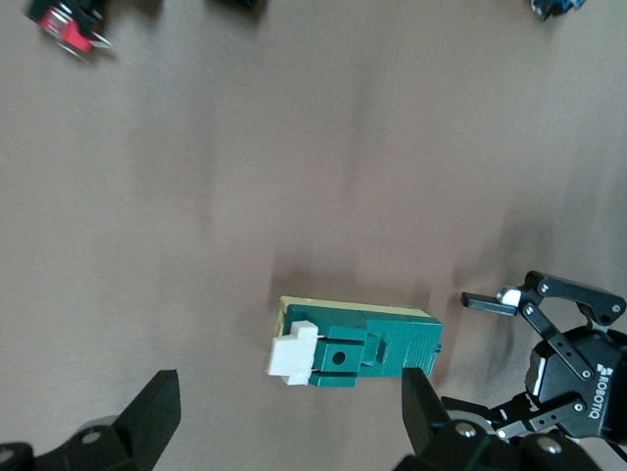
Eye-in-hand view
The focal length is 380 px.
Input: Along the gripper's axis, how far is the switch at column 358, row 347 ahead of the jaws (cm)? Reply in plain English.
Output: 6.8 cm along the approach axis.
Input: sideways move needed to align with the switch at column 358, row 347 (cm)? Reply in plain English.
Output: Approximately 3.7 cm right.
